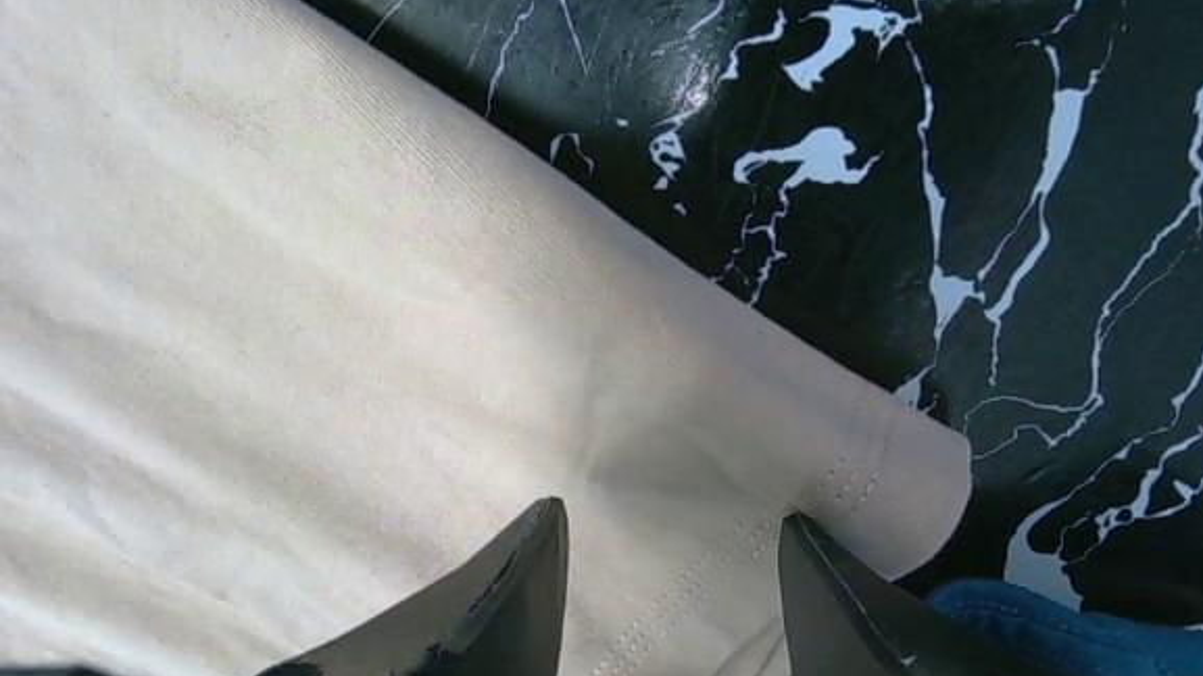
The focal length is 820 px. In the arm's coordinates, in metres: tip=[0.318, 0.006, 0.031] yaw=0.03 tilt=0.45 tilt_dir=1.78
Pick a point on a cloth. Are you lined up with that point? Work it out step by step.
Cloth: pixel (317, 328)
Going straight down, the gripper lands at: (674, 486)
Offset right in the picture ≈ -0.069 m
Offset up in the picture ≈ 0.032 m
Picture right, in the arm's axes = (cos(yaw), sin(yaw)) = (cos(0.03), sin(0.03)) = (1.000, 0.030)
Picture up, in the arm's axes = (-sin(yaw), cos(yaw)) = (-0.030, 1.000)
Move = offset right × picture right + offset up × picture up = -0.069 × (1.000, 0.030) + 0.032 × (-0.030, 1.000) = (-0.070, 0.030) m
Target = tip + move = (0.318, 0.006) + (-0.070, 0.030) = (0.248, 0.036) m
Length of the move = √((-0.070)² + 0.030²) = 0.076 m
Lined up (within 0.02 m)? 0.076 ≥ 0.02, so no
